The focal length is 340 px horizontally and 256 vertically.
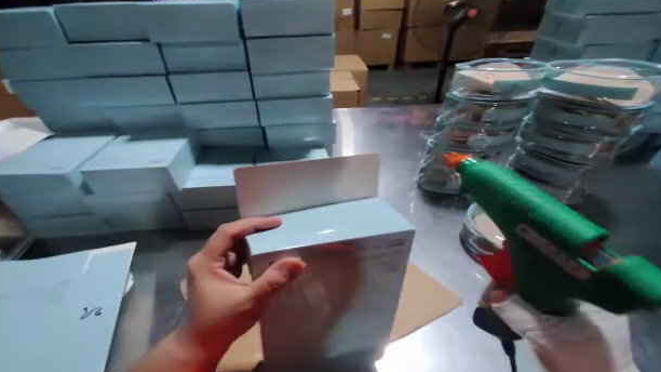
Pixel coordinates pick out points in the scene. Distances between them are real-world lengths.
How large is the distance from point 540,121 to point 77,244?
0.908 m

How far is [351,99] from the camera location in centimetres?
180.4

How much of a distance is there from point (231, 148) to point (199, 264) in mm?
476

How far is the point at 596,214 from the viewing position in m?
0.758

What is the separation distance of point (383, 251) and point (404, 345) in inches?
9.79

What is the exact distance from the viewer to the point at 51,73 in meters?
0.567

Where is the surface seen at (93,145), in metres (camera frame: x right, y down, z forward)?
(-0.432, -0.098, 0.589)

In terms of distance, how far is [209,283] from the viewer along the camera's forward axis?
257mm

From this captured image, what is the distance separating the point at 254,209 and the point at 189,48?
43.4 cm

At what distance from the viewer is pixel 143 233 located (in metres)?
0.614

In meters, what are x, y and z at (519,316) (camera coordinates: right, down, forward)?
(0.133, 0.123, 0.258)

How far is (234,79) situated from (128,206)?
0.345 meters

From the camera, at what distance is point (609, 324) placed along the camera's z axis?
25.4 centimetres

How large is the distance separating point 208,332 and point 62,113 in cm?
66.7

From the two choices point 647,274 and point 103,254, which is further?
point 103,254

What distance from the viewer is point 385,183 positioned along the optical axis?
102.8 cm

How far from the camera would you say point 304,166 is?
29.8 cm

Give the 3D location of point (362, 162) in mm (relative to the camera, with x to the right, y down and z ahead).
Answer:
(29, -30, 321)

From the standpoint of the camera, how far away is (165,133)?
0.645m

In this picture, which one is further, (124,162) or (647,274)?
(124,162)
